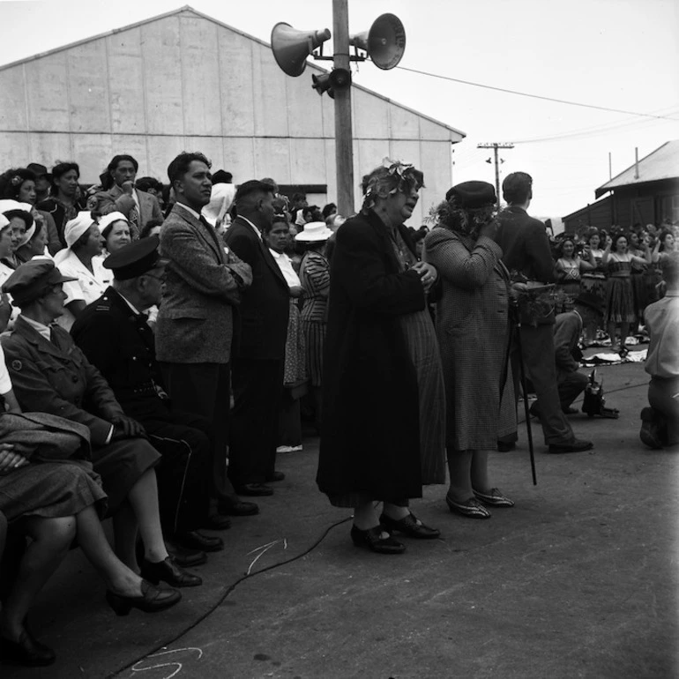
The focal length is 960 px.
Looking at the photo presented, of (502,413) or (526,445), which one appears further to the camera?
(526,445)

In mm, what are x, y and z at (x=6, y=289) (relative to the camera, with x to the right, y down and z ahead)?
(-1479, -221, 4246)

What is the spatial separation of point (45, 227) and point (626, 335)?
10.8m

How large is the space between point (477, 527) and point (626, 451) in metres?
2.47

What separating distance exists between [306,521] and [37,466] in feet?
7.23

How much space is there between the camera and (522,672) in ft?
11.3

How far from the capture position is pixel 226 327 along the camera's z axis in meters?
5.61

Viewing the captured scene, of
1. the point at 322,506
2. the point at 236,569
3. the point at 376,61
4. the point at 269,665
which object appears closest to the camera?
the point at 269,665

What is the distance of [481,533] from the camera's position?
17.4 feet

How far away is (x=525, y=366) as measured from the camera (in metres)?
7.45

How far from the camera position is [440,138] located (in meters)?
24.6

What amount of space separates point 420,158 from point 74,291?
1939cm

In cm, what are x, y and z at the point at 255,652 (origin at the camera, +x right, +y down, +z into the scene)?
(-33, 122, 372)

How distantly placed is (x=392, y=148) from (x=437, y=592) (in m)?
20.6

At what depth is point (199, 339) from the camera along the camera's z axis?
5.48m

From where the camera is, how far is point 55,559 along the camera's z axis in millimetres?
3773

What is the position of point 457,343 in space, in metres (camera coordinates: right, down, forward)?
(0.68, 0.02, 5.55)

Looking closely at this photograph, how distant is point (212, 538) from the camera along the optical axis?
5168mm

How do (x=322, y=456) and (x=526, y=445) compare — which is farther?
(x=526, y=445)

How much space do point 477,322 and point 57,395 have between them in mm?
2448

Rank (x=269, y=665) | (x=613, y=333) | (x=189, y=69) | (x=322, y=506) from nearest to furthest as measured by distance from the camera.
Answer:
1. (x=269, y=665)
2. (x=322, y=506)
3. (x=613, y=333)
4. (x=189, y=69)

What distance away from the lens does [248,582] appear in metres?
4.59

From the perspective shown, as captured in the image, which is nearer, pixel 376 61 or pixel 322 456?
pixel 322 456
